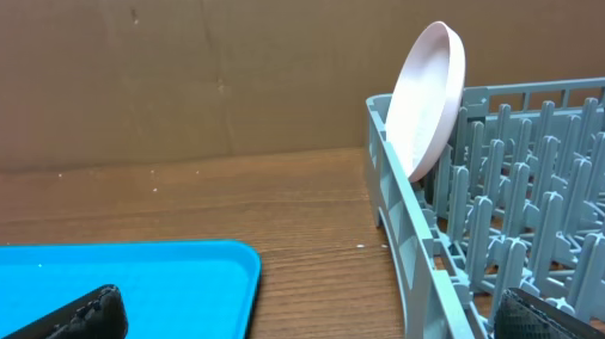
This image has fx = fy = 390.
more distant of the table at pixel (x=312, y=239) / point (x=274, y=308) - The table at pixel (x=312, y=239).
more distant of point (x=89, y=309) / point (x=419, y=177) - Point (x=419, y=177).
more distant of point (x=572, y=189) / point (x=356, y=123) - Point (x=356, y=123).
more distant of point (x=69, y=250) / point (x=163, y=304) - Point (x=69, y=250).
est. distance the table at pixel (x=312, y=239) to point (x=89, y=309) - 0.342 metres.
